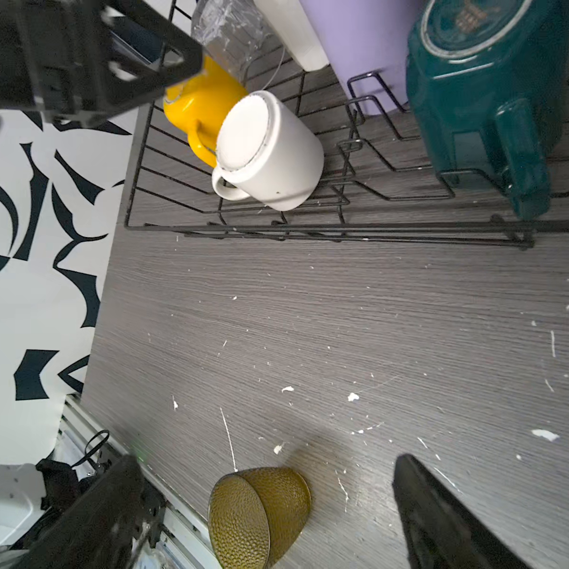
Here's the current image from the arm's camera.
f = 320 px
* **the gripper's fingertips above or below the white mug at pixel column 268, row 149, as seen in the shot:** Below.
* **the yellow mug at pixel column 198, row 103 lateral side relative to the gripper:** Left.
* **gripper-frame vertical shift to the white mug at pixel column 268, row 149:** Up: 64 mm.
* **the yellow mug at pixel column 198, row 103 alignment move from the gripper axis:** Left: 81 mm / up: 99 mm.
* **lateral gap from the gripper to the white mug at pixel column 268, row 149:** Left: 6 mm.
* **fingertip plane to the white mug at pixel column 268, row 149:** 232 mm.
